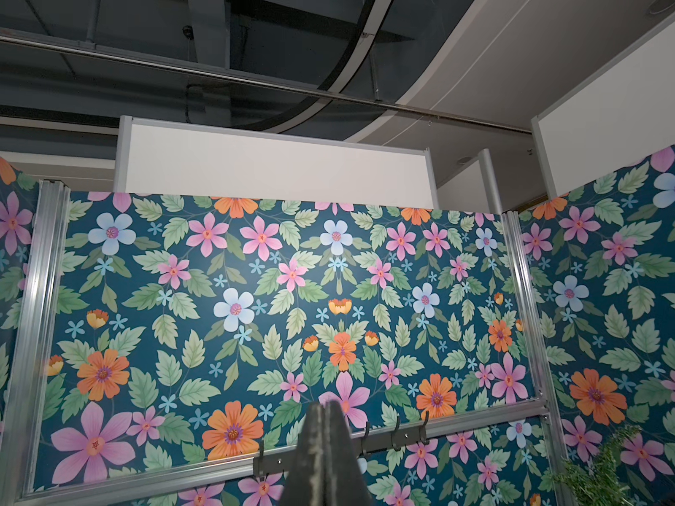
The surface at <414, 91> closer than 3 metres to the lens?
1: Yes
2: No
1

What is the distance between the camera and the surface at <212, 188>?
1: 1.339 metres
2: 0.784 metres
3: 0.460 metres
2

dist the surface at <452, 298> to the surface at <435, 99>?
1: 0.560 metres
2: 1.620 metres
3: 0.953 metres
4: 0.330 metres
2

